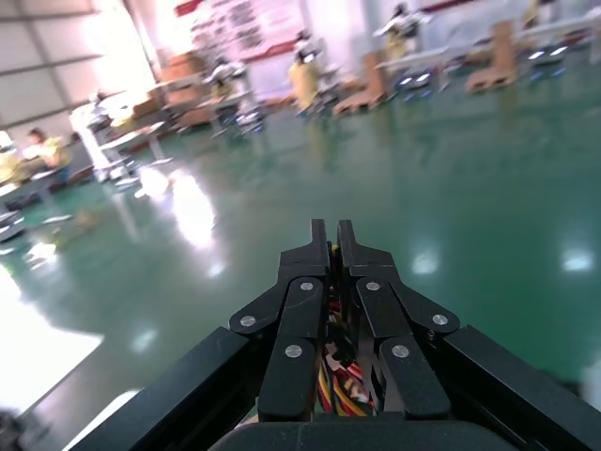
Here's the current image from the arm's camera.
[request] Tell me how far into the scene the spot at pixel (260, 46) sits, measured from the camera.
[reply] 252.2 inches
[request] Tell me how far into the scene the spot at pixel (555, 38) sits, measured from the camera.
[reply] 216.5 inches
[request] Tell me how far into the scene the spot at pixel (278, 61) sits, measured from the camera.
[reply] 257.0 inches
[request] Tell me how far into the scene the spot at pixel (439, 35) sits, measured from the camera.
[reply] 235.0 inches
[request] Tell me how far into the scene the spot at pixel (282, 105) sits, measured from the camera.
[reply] 267.2 inches
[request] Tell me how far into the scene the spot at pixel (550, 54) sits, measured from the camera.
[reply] 220.3 inches
